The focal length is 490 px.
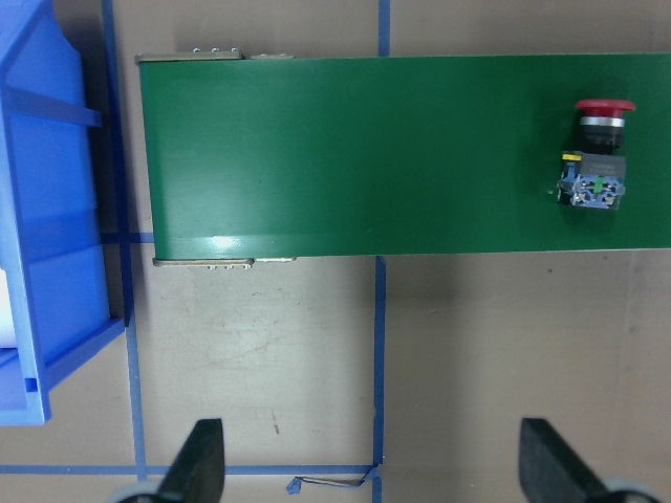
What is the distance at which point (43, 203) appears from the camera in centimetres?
35.8

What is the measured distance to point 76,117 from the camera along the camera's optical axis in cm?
38.6

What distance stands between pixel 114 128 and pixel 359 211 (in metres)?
0.238

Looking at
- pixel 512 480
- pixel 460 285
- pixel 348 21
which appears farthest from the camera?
pixel 512 480

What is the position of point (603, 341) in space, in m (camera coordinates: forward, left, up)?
(0.473, -0.258, -0.085)

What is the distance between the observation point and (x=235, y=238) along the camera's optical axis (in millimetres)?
384

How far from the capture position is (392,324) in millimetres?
469

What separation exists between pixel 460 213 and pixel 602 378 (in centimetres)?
24.7

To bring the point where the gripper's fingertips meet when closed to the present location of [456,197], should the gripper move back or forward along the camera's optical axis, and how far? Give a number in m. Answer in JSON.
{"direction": "forward", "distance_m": 0.219}

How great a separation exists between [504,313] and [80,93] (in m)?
0.432

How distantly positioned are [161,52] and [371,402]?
0.379m

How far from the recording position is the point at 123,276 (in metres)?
0.459

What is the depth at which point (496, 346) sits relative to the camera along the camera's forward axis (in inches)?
18.63

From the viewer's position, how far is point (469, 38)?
426 millimetres

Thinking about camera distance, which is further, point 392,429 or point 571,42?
point 392,429

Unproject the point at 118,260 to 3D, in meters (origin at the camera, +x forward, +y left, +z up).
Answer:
(0.457, 0.206, -0.006)

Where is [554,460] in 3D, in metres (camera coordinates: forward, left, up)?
(0.122, -0.054, -0.052)

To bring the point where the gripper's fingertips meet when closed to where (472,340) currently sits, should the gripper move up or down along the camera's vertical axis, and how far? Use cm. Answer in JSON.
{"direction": "down", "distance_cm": 2.7}

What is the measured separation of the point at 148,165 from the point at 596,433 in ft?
1.610

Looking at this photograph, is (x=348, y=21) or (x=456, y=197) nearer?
(x=456, y=197)

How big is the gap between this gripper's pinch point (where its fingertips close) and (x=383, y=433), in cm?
35.1

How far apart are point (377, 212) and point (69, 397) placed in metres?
0.358

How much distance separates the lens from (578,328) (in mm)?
471

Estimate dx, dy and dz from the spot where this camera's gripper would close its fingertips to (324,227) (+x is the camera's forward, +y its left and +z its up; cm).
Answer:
(22.3, 2.3, 7.8)

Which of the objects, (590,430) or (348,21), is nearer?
(348,21)

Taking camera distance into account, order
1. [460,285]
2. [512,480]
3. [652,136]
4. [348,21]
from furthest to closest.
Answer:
[512,480] → [460,285] → [348,21] → [652,136]

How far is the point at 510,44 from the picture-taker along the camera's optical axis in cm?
42.7
